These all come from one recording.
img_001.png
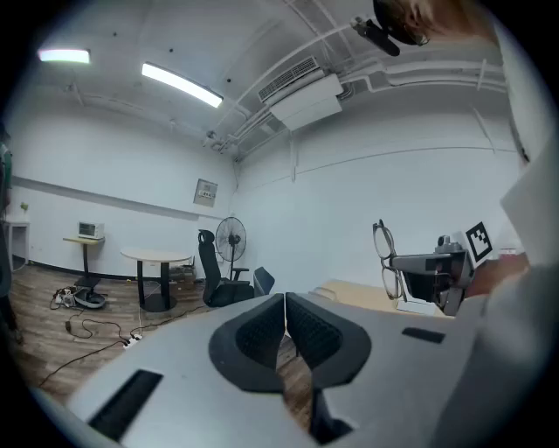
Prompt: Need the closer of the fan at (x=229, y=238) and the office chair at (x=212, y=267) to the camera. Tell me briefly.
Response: The office chair is the nearer one.

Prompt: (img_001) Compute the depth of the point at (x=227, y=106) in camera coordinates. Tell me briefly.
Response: I'd estimate 1.76 meters.

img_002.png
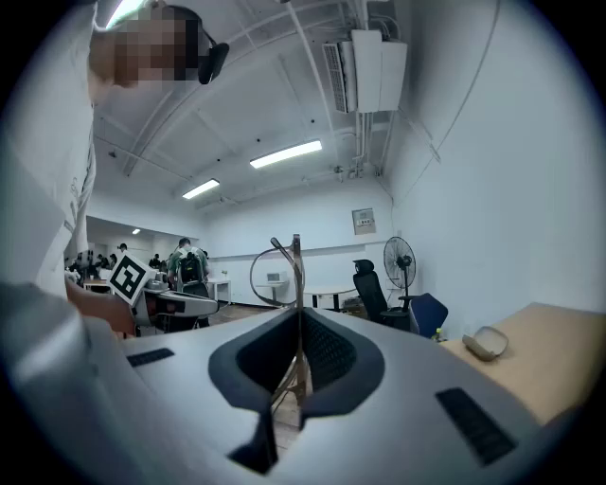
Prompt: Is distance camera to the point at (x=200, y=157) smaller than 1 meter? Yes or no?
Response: no

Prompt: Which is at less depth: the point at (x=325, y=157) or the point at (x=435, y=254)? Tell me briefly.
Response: Pretty sure it's the point at (x=435, y=254).

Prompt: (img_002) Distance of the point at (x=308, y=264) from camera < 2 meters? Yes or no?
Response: no

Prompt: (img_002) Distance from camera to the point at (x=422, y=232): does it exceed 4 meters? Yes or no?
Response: no

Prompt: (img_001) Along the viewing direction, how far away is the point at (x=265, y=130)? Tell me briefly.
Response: Roughly 2.30 meters from the viewpoint.

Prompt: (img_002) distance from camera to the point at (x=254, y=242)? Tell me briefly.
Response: 3.69 meters, roughly.

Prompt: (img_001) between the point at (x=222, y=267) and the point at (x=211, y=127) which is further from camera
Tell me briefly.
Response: The point at (x=222, y=267) sits farther back.

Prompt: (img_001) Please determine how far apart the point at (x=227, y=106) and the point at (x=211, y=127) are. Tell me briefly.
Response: They're about 0.66 meters apart.

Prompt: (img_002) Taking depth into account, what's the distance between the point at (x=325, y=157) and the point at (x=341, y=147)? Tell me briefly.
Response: The distance is about 0.43 meters.

